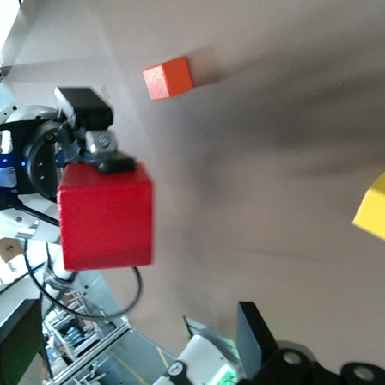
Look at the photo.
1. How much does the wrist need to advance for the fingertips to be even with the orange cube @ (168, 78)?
around 34.3 cm
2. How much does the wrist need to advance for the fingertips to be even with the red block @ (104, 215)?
around 6.5 cm
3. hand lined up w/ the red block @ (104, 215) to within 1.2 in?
no
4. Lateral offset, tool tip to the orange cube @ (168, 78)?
right by 1.9 cm
